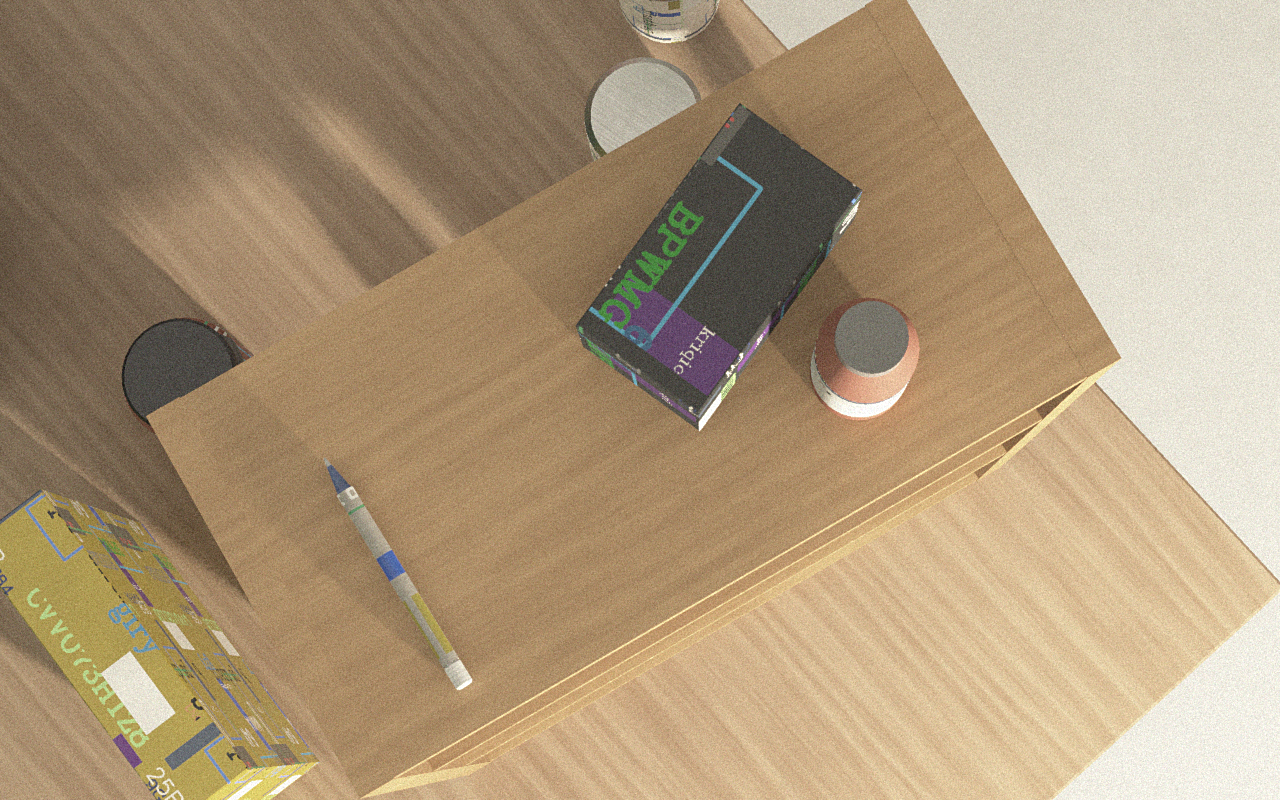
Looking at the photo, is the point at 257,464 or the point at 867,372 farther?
the point at 257,464

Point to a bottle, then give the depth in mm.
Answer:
(863, 358), 1216 mm

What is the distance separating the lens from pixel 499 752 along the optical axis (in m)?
1.886

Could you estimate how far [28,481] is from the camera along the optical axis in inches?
75.98

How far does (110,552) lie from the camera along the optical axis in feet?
5.601

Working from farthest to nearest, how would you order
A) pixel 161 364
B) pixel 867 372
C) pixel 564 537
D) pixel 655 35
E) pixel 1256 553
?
pixel 1256 553 → pixel 655 35 → pixel 161 364 → pixel 564 537 → pixel 867 372

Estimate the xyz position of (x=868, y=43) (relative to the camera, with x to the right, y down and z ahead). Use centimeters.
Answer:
(10.4, -16.2, 135.4)

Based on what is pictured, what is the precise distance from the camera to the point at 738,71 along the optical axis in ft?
6.387

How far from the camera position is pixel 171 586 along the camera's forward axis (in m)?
1.842

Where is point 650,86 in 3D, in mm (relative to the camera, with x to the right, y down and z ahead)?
(6, -193, 1835)

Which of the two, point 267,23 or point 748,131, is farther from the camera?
point 267,23

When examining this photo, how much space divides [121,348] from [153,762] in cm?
40.2

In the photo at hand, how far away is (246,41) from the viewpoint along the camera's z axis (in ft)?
6.422

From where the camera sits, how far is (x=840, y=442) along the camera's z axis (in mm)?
1335

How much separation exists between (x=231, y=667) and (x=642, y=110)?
1.397 ft

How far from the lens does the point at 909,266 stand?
1.342 metres

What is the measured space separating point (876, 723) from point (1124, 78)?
947mm

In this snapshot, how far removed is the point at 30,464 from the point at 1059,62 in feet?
3.654
